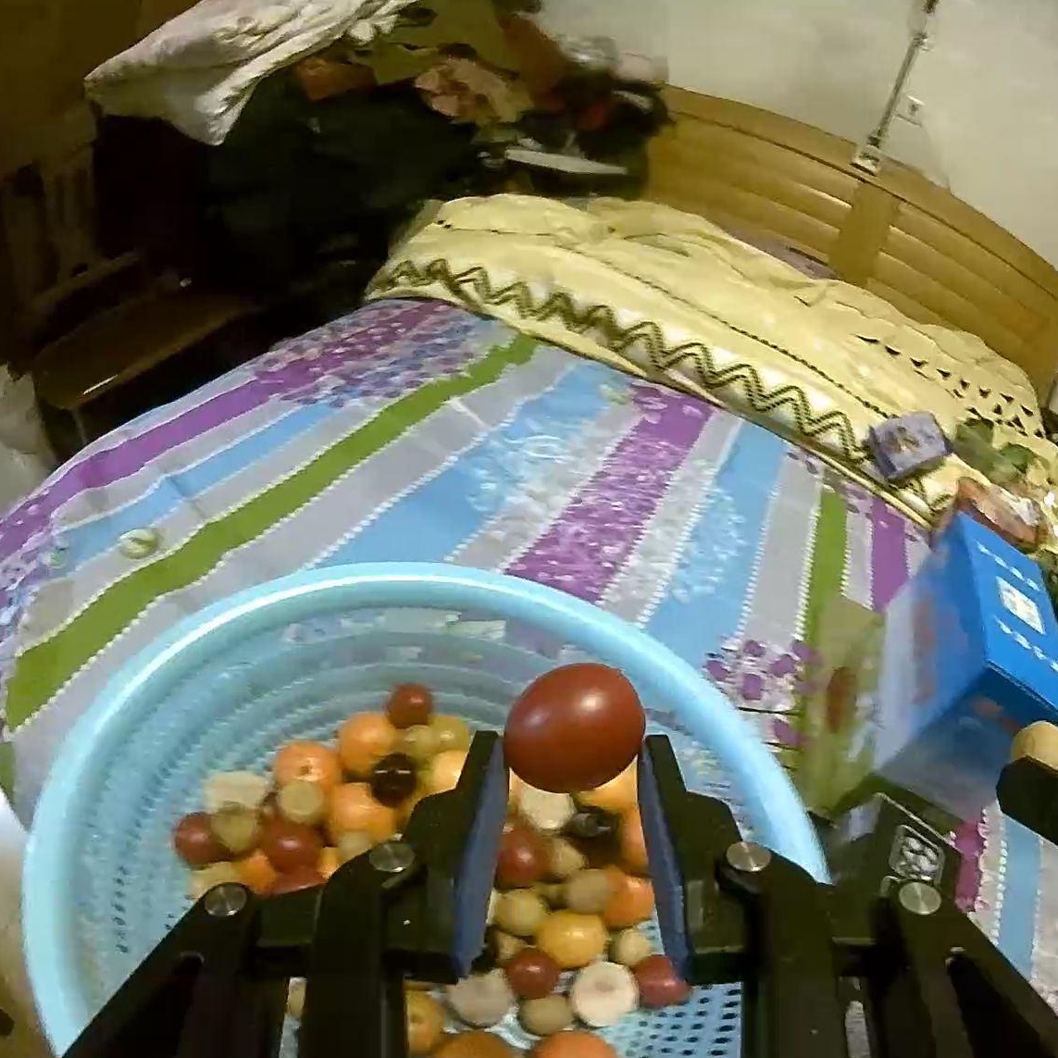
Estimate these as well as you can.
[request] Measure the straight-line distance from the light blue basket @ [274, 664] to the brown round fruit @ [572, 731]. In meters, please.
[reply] 0.230 m
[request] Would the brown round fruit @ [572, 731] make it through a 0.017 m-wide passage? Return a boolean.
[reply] False
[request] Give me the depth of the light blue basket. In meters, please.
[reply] 0.273 m
